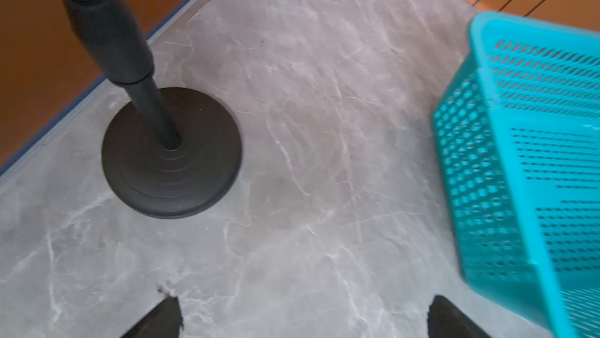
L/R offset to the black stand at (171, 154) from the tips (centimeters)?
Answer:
left: 11.5 cm
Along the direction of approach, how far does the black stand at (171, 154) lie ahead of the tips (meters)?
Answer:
about 0.139 m
